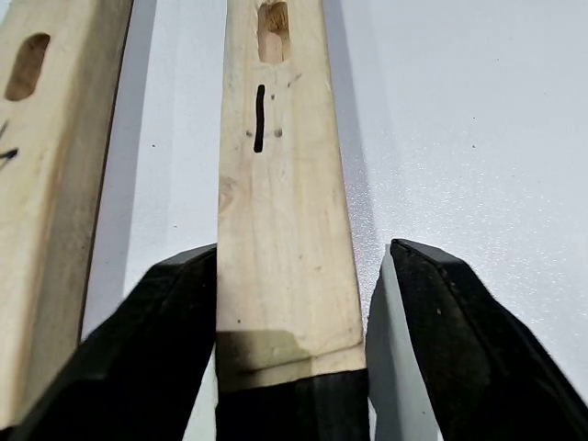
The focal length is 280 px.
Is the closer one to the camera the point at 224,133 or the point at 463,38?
the point at 224,133

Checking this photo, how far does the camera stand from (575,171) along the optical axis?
0.112 metres

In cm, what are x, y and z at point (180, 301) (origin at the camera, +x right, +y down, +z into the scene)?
(-3.0, 1.6, 6.7)

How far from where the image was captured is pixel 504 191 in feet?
0.370

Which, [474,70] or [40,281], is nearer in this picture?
[40,281]

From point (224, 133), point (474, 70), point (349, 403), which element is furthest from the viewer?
point (474, 70)

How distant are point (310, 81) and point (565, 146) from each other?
4.34 inches

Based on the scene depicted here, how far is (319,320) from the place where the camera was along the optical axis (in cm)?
7.2

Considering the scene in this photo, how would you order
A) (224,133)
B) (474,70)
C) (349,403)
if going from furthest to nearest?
(474,70)
(224,133)
(349,403)

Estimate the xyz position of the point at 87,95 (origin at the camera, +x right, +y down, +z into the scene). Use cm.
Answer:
(-9.5, -6.0, 12.1)

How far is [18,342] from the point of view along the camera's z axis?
0.267 ft

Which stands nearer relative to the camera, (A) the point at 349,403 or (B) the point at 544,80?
(A) the point at 349,403

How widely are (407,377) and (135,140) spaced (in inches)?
6.15

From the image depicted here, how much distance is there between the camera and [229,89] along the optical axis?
104mm

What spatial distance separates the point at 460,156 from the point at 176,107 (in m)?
0.136

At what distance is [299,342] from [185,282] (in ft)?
0.106

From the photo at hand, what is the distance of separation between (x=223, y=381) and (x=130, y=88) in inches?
6.06

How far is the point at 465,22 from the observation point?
0.453 feet

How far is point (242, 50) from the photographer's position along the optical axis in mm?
108

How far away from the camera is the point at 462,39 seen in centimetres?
13.5

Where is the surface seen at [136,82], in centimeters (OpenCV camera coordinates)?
(-8.9, -8.0, 14.7)

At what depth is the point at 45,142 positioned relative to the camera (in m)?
0.099

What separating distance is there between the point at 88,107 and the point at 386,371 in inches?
6.37
